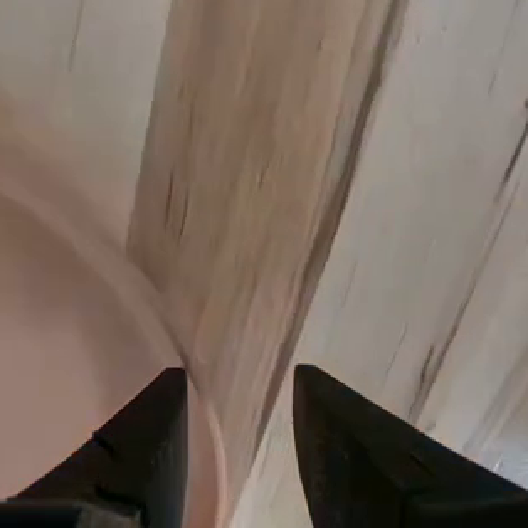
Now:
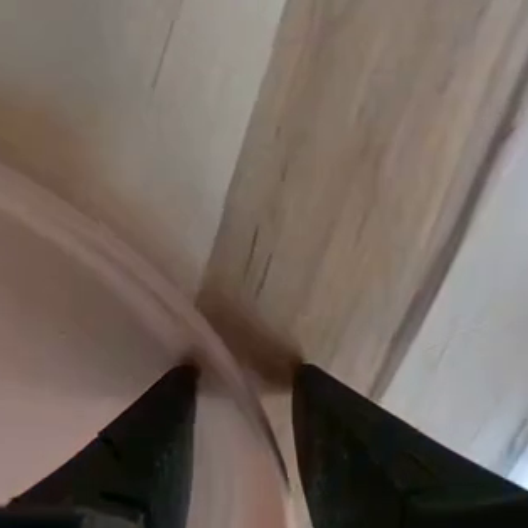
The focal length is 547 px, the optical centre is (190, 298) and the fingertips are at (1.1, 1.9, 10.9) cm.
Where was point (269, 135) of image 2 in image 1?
[174, 94]
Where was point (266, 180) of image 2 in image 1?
[176, 133]
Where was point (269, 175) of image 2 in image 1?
[179, 129]
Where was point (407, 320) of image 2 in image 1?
[314, 256]
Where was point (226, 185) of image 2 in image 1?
[142, 139]
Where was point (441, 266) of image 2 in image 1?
[336, 205]
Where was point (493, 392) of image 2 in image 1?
[399, 323]
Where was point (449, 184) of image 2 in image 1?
[333, 133]
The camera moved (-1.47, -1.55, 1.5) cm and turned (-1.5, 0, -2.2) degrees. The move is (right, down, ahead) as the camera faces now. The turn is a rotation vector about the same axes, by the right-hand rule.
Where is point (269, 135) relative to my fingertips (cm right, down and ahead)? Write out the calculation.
Match in image 1: (174, 94)
Lens distortion: small
Without the rotation = (174, 94) rotated by (1.5, 0, 2.2) degrees = (182, 77)
Shift in x = 182 - 269 = -87 px
Pixels from centre = 182 - 190 = -8 px
Depth = (focal length * move right - pixels from centre * move ahead) / shift = (547 * (-1.47) - (-8) * 1.5) / (-87) = (-804.09 - (-12)) / (-87) = -792.09 / (-87) = 9.1 cm
Right of the camera = (x - centre x) * depth / focal length = (269 - 190) * 9.1 / 547 = 1.3 cm
Down from the camera = (y - centre y) * depth / focal length = (135 - 298) * 9.1 / 547 = -2.7 cm
From the fingertips = (right, down, depth) - fingertips = (1.3, -2.7, 9.1) - (1.1, 1.9, 10.9) = (0.2, -4.6, -1.8) cm
If I closed now, would that point be between the fingertips? no
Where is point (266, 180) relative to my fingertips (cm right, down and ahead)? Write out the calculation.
Match in image 1: (176, 133)
Lens distortion: small
Without the rotation = (176, 133) rotated by (1.5, 0, 2.2) degrees = (183, 117)
Shift in x = 183 - 266 = -83 px
Pixels from centre = 183 - 190 = -7 px
Depth = (focal length * move right - pixels from centre * move ahead) / shift = (547 * (-1.47) - (-7) * 1.5) / (-83) = (-804.09 - (-10.5)) / (-83) = -793.59 / (-83) = 9.6 cm
Right of the camera = (x - centre x) * depth / focal length = (266 - 190) * 9.6 / 547 = 1.3 cm
Down from the camera = (y - centre y) * depth / focal length = (180 - 298) * 9.6 / 547 = -2.1 cm
From the fingertips = (right, down, depth) - fingertips = (1.3, -2.1, 9.6) - (1.1, 1.9, 10.9) = (0.2, -4.0, -1.3) cm
If I closed now, would that point be between the fingertips? no
